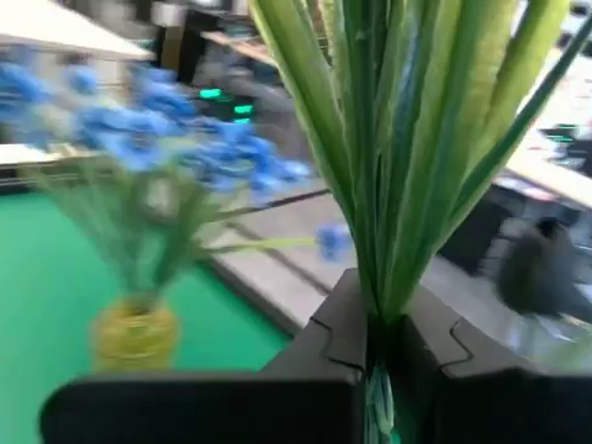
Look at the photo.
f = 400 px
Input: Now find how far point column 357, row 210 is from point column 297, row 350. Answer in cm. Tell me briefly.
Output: As the crow flies, point column 297, row 350 to point column 357, row 210 is 3.2 cm.
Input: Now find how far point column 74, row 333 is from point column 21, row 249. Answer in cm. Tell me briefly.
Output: As the crow flies, point column 21, row 249 to point column 74, row 333 is 16.9 cm.
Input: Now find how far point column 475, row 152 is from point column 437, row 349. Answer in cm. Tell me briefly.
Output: As the crow flies, point column 437, row 349 to point column 475, row 152 is 3.9 cm.
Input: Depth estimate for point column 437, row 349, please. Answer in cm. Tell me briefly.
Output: The range from the camera to point column 437, row 349 is 6.1 cm.
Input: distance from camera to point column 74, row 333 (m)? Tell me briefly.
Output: From where the picture was taken, point column 74, row 333 is about 0.450 m away.
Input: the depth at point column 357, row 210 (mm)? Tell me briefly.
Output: The z-distance from the camera to point column 357, row 210 is 81 mm.
